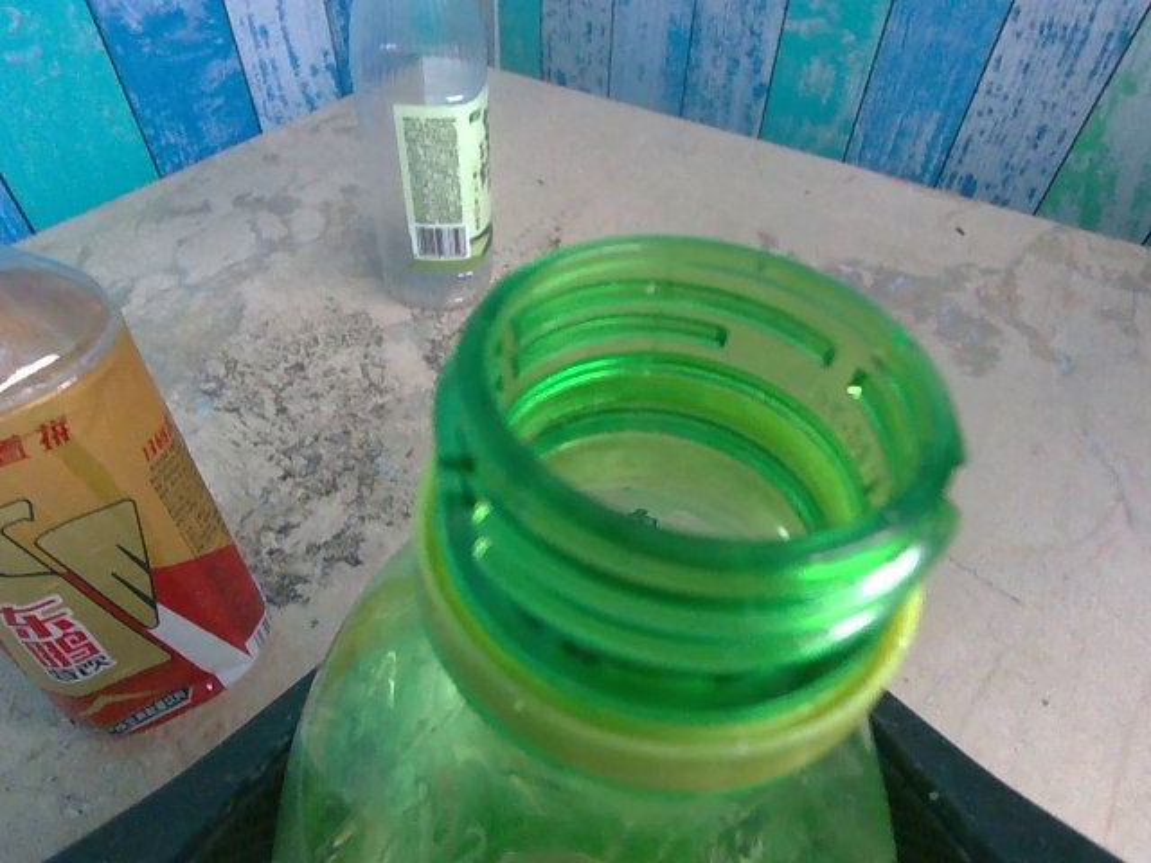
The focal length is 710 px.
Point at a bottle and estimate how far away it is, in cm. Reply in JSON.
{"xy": [418, 49], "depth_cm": 30.2}
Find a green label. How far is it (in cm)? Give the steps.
Position in the image: (445, 153)
Endpoints: (440, 106), (453, 268)
Span in the image = sqrt((453 - 440)**2 + (268 - 106)**2) = 163 px
True span ~ 8.3 cm
Distance from the camera = focal length * true span / span in the image = 710 * 8.3 / 163 = 36.2 cm
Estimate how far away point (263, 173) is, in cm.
50.5
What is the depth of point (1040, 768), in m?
0.239
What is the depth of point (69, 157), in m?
0.453
